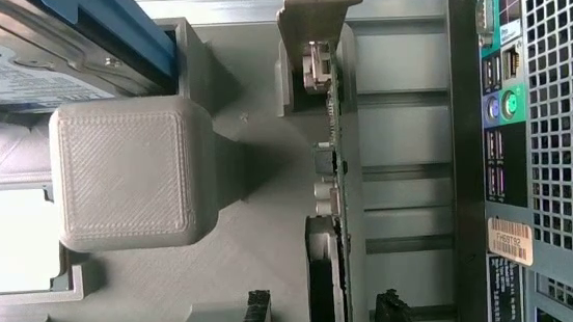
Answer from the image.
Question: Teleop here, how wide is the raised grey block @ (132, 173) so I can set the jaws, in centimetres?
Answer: Best guess: 3.0 centimetres.

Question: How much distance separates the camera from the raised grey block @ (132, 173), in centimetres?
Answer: Roughly 7.6 centimetres from the viewpoint.

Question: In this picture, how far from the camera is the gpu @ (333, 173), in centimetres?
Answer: It's 14.5 centimetres away.

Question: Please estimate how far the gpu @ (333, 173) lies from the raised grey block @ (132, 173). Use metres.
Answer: Best guess: 0.081 metres.

